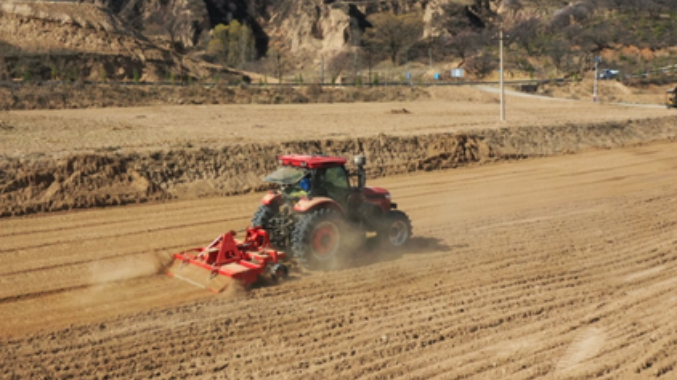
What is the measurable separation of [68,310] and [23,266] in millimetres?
2407

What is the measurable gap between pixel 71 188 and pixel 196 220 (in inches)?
146

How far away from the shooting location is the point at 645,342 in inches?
336

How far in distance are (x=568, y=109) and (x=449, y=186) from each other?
27.3 meters

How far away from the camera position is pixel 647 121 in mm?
35813

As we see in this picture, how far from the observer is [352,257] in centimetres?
1146

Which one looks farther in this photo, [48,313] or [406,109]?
[406,109]

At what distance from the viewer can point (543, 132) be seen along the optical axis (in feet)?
98.8

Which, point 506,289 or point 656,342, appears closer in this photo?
point 656,342

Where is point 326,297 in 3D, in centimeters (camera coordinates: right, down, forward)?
(-18, 155, 969)

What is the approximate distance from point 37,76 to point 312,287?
47896 mm

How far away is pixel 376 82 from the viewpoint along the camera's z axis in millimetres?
57604

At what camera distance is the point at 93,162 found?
55.3 feet

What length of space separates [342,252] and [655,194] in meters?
11.1

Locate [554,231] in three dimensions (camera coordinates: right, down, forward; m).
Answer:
(4.42, 0.85, 14.17)

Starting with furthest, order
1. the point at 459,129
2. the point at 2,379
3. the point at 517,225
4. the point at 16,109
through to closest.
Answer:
1. the point at 16,109
2. the point at 459,129
3. the point at 517,225
4. the point at 2,379

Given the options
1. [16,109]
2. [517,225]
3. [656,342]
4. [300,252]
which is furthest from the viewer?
[16,109]

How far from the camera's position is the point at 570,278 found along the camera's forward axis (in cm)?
1096

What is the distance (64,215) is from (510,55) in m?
66.7

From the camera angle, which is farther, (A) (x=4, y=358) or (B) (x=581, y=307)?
(B) (x=581, y=307)

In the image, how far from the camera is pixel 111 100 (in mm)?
39779

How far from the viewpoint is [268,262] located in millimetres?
10333

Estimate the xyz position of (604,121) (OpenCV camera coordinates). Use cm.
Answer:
(1350, -355, 3506)
